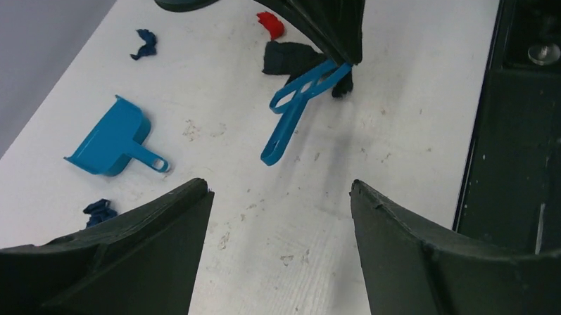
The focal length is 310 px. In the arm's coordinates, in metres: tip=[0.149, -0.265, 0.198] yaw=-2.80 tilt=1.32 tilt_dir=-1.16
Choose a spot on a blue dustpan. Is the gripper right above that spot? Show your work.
Blue dustpan: at (111, 145)
Going straight down, the gripper lands at: (336, 241)
Gap right in the image ≈ -0.330 m
Gap up in the image ≈ 0.149 m
Image right, in the arm's axes = (cos(yaw), sin(yaw)) = (cos(-2.80), sin(-2.80)) = (-0.942, -0.335)
Image up, in the arm's axes = (-sin(yaw), cos(yaw)) = (0.335, -0.942)
Move = gap right × image right + gap up × image up = -0.330 × (-0.942, -0.335) + 0.149 × (0.335, -0.942) = (0.361, -0.030) m
Goal = tip + move = (0.149, -0.265) + (0.361, -0.030) = (0.510, -0.295) m
Length of the move = √(0.361² + (-0.030)²) = 0.362 m
Lined up (within 0.02 m)? 0.362 ≥ 0.02, so no
